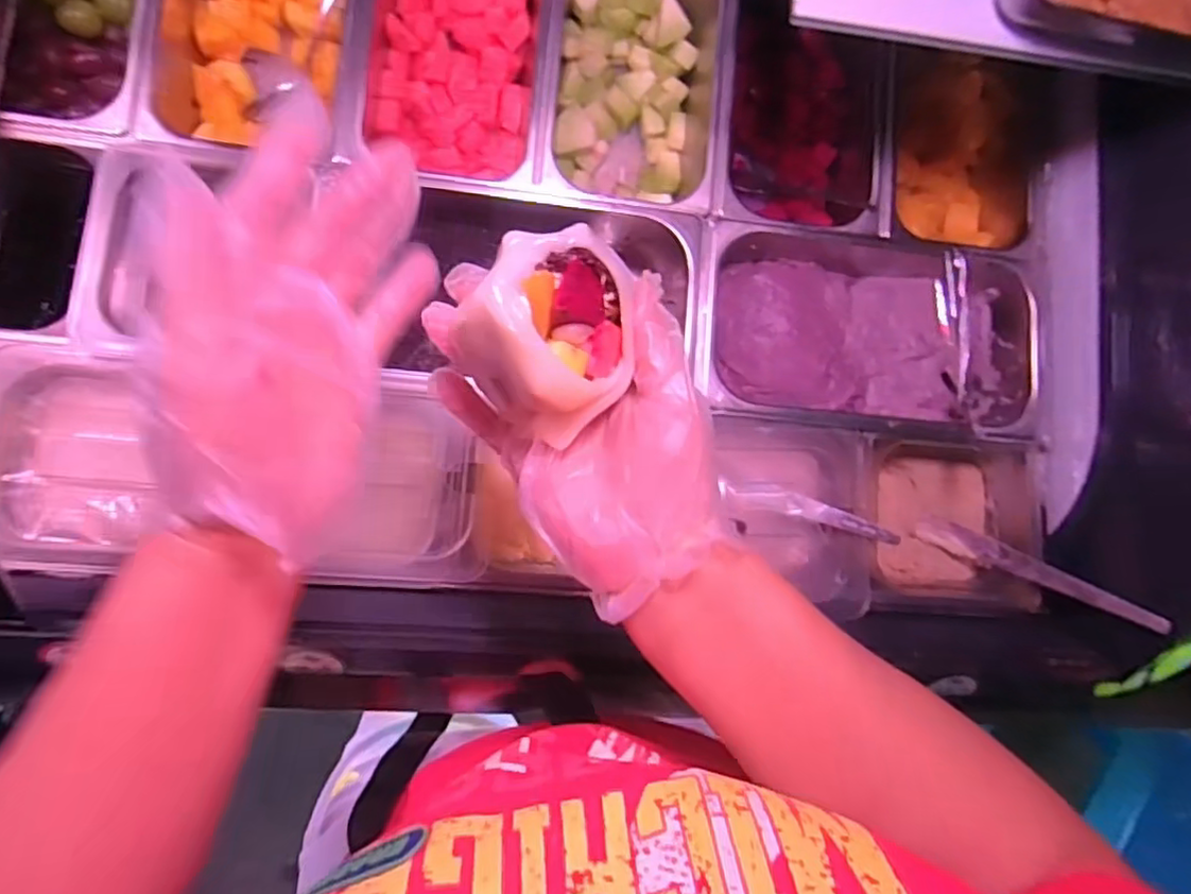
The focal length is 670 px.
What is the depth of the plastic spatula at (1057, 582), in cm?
58.5
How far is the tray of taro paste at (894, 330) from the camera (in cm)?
62.0
